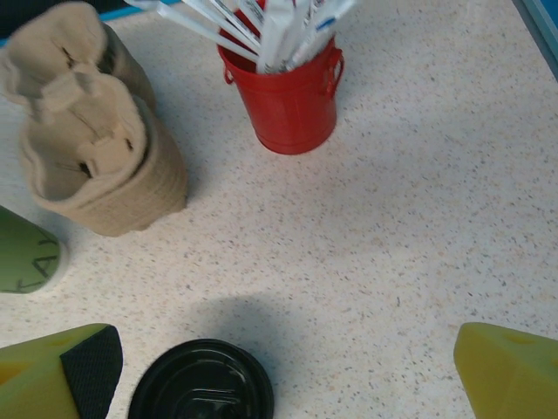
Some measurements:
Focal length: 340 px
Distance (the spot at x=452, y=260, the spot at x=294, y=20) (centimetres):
23
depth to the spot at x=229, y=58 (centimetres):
28
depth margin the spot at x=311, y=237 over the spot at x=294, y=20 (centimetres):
14
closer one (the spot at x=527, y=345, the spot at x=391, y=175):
spot at x=527, y=345
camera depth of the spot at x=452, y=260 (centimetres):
29
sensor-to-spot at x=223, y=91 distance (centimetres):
41
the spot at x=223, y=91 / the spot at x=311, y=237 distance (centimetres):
22
